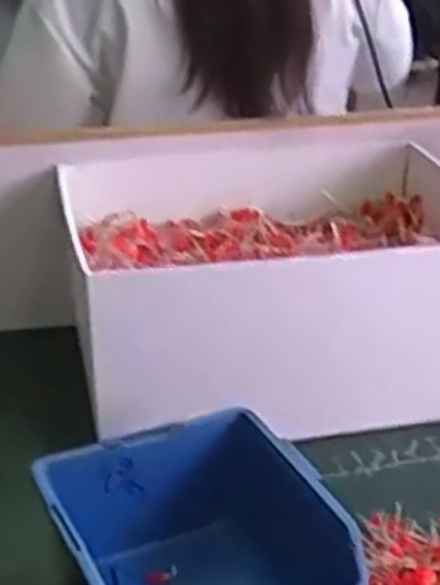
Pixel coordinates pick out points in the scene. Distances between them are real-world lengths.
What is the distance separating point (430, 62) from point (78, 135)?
0.881 m

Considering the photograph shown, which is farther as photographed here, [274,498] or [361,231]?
[361,231]

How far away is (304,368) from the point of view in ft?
1.781

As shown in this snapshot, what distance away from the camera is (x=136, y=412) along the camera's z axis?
52.3cm

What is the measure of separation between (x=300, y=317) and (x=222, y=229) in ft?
0.480

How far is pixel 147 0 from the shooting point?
981mm

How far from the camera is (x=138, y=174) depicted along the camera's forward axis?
0.650m

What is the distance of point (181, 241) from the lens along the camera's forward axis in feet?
2.090

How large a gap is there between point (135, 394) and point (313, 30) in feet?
2.104

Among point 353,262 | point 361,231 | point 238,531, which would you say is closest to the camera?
point 238,531

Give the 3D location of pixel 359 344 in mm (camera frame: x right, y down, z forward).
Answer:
(81, 30, 544)

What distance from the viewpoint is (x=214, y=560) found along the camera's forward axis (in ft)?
1.487

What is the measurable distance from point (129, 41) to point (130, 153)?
40.8cm

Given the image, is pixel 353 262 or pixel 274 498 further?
pixel 353 262

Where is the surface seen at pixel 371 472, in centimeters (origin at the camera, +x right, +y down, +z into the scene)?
(8.6, 10.2, 52.9)

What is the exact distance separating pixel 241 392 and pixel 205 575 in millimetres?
121

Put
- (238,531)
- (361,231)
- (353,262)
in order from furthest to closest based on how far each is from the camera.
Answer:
1. (361,231)
2. (353,262)
3. (238,531)

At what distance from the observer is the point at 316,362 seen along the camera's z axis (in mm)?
544

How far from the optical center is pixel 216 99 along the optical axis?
1.006 metres

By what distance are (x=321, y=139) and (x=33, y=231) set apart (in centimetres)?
20.5

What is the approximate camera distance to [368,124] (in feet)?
2.195

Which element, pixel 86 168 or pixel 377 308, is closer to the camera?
pixel 377 308

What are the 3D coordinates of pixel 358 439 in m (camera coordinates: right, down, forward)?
(0.082, 0.087, 0.558)
